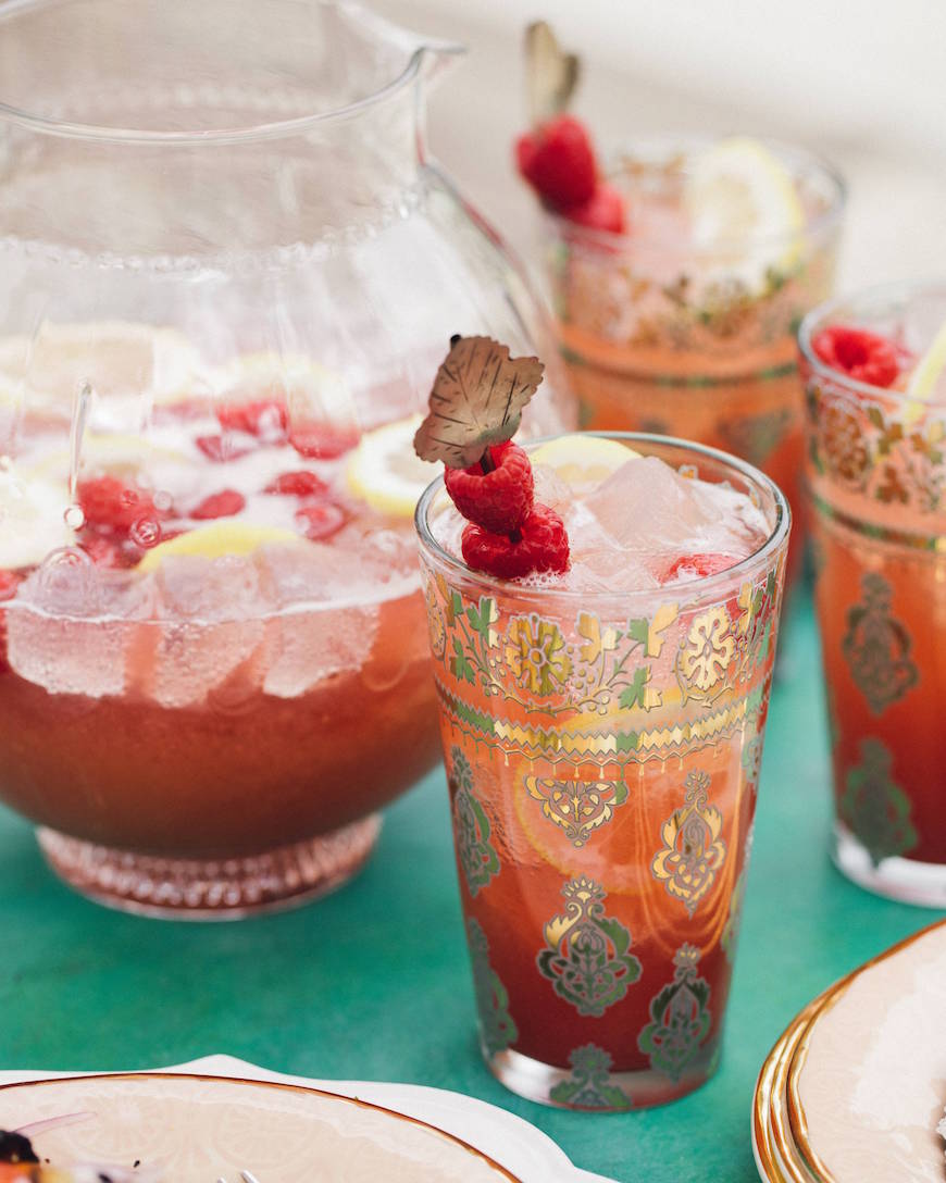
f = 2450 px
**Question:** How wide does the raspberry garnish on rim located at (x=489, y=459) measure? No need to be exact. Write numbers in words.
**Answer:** twenty-two millimetres

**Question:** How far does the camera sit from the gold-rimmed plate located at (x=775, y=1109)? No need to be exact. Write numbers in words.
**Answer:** five hundred forty-nine millimetres

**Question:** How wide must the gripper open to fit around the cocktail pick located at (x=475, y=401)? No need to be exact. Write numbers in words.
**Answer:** twenty-eight millimetres

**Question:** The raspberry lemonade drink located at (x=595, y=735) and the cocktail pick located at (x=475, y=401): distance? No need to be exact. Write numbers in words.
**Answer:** eighty-two millimetres

